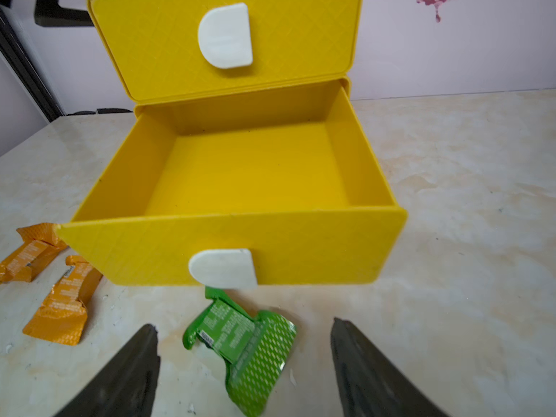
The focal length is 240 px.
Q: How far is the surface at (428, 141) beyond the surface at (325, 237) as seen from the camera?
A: By about 0.264 m.
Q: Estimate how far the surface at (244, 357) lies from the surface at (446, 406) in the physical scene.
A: The distance is about 0.142 m.
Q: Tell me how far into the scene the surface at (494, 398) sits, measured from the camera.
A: 0.192 m, roughly.
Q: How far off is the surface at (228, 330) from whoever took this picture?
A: Its depth is about 0.202 m.
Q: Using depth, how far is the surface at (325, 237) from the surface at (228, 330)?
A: About 0.126 m apart.
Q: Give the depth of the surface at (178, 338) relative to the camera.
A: It's about 0.215 m away.
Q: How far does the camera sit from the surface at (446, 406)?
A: The depth is 0.188 m.
